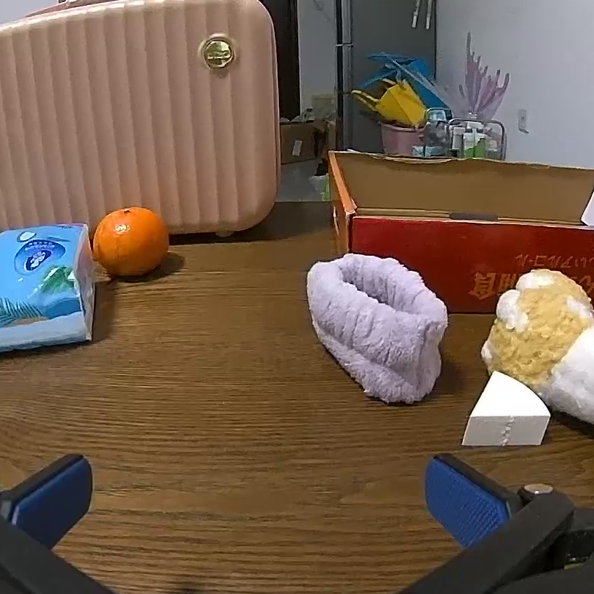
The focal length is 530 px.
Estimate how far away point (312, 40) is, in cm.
414.8
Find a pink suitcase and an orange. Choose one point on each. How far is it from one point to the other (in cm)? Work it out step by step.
Pink suitcase: at (108, 99), depth: about 42.0 cm
Orange: at (132, 239), depth: about 41.1 cm
Offset across the image: about 13.4 cm
Depth offset = 42.0 - 41.1 = 0.9 cm
Distance = sqrt(offset across the image^2 + depth offset^2) = sqrt(13.4^2 + 0.9^2) = 13.4 cm
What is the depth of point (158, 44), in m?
0.397
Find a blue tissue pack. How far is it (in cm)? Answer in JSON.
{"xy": [23, 286], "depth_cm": 31.5}
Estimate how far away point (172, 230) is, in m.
0.488
